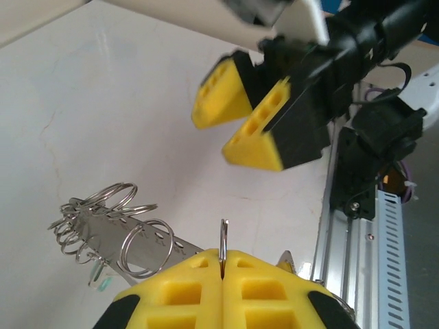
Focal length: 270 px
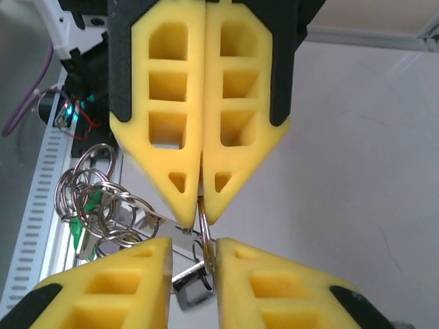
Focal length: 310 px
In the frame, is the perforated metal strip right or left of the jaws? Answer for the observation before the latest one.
right
